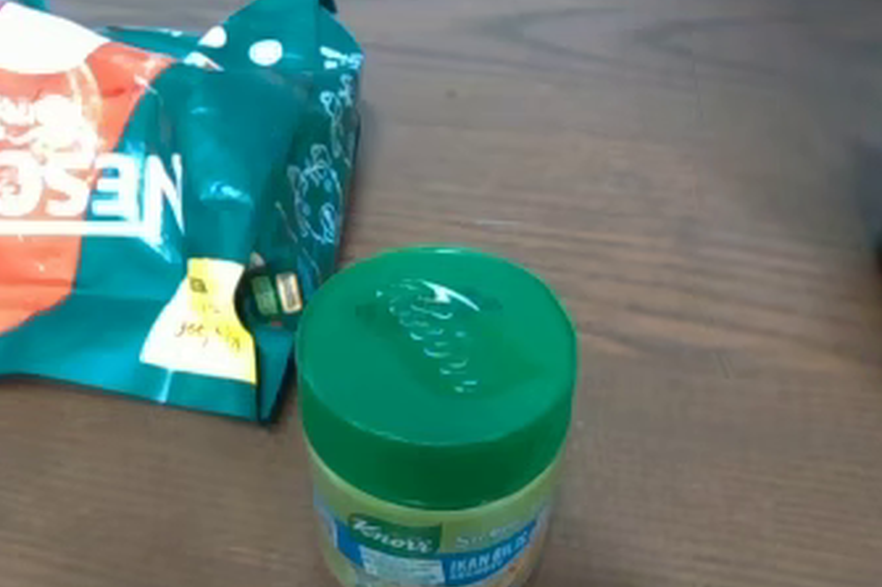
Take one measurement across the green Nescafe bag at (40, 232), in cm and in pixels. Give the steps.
Actual size: about 12.4 cm
Opposite edges: (25, 372), (63, 19)
Apparent size = sqrt((63 - 25)^2 + (372 - 19)^2) = 355 px
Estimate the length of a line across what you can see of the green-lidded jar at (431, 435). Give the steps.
Actual size: about 5.9 cm
Opposite edges: (306, 435), (564, 435)
Apparent size = 564 - 306 = 258 px
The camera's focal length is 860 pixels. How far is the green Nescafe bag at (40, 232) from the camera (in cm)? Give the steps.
Depth = focal length * actual size / apparent size = 860 * 12.4 / 355 = 30.0 cm
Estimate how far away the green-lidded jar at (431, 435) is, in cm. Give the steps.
Depth = focal length * actual size / apparent size = 860 * 5.9 / 258 = 19.7 cm
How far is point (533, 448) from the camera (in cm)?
18.9
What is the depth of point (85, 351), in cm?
28.8
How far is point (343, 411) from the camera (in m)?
0.184
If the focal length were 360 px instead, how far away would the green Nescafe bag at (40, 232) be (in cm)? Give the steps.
Depth = focal length * actual size / apparent size = 360 * 12.4 / 355 = 12.6 cm
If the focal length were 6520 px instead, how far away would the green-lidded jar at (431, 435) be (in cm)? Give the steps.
Depth = focal length * actual size / apparent size = 6520 * 5.9 / 258 = 149.1 cm
